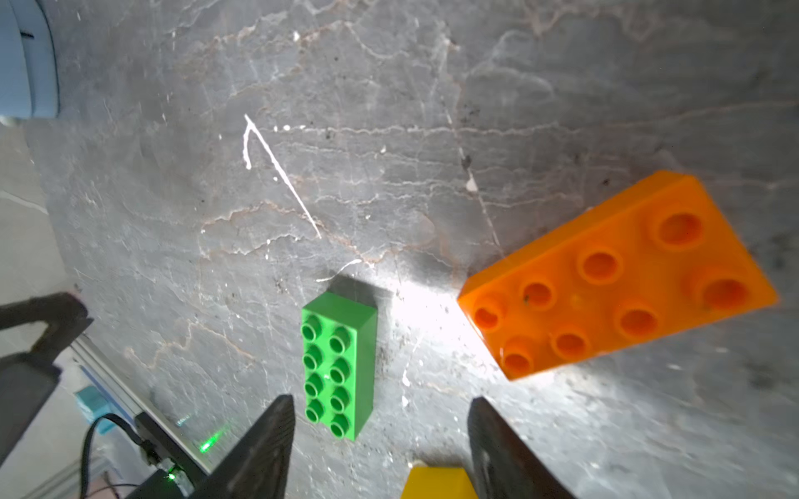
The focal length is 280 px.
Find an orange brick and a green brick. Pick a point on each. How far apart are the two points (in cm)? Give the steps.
Orange brick: at (647, 269), depth ≈ 7.0 cm
Green brick: at (339, 323), depth ≈ 12.4 cm
Gap across the image ≈ 9.0 cm
Depth gap = 12.4 - 7.0 = 5.4 cm
Total distance = √(gap across the image² + depth gap²) = √(9.0² + 5.4²) = 10.5 cm
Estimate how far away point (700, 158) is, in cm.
7.3
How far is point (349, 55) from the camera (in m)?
0.107
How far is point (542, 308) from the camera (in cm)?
8.0
